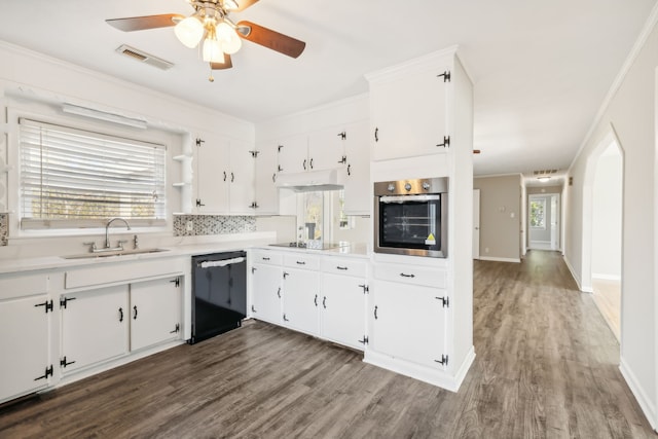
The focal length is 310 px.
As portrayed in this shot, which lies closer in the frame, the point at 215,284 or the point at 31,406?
the point at 31,406

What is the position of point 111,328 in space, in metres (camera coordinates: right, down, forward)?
(-1.80, 0.90, 2.58)

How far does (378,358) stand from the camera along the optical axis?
269 centimetres

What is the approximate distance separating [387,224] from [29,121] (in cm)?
311

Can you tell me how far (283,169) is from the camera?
380 cm

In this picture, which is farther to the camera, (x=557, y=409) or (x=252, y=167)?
(x=252, y=167)

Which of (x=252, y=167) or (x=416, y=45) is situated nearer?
(x=416, y=45)

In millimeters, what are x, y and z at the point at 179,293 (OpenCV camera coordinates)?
(-1461, 723, 3043)

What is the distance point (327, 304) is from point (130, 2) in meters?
2.71

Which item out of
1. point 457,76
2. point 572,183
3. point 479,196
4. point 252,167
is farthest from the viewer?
point 479,196

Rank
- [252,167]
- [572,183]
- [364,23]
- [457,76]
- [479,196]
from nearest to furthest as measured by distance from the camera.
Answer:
[364,23] < [457,76] < [252,167] < [572,183] < [479,196]

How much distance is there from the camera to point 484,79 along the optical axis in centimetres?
280

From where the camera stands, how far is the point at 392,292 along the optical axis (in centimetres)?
260

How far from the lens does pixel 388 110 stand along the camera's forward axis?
2.65 meters

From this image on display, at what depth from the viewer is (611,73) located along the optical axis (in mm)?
2693

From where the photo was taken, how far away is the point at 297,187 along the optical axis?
389 cm

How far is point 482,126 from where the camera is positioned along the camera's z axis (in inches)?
165

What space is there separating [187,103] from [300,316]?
2600mm

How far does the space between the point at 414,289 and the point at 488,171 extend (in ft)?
21.7

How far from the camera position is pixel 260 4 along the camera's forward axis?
1.83 m

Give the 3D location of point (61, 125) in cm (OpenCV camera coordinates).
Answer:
(-237, -83, 276)

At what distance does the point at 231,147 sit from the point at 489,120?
3.26 m

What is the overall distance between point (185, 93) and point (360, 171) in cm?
193
